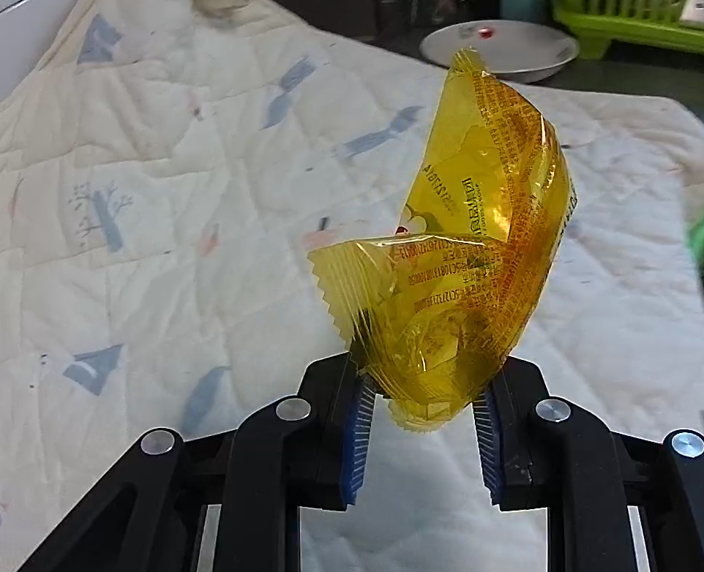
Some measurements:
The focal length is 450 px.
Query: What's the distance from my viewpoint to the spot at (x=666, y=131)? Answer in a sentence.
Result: The camera's distance to the spot at (x=666, y=131) comes out to 11.8 inches.
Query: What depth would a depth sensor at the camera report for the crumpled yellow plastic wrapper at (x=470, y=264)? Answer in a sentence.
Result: The picture puts the crumpled yellow plastic wrapper at (x=470, y=264) at a depth of 3.7 inches.
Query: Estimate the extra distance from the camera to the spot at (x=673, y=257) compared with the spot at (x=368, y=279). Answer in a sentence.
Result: Relative to the camera, the spot at (x=673, y=257) is deeper than the spot at (x=368, y=279) by 5.7 inches.
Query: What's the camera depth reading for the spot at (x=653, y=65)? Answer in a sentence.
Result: The z-distance from the camera to the spot at (x=653, y=65) is 16.4 inches.
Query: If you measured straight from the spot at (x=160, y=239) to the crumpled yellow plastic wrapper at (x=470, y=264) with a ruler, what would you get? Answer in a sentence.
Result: A straight line from the spot at (x=160, y=239) to the crumpled yellow plastic wrapper at (x=470, y=264) would be 11.6 inches long.
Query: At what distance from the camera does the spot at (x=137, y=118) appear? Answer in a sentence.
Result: The distance between the lens and the spot at (x=137, y=118) is 12.3 inches.
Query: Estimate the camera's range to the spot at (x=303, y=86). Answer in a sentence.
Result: From the viewpoint of this photo, the spot at (x=303, y=86) is 15.5 inches away.
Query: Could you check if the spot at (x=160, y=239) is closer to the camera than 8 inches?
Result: No.
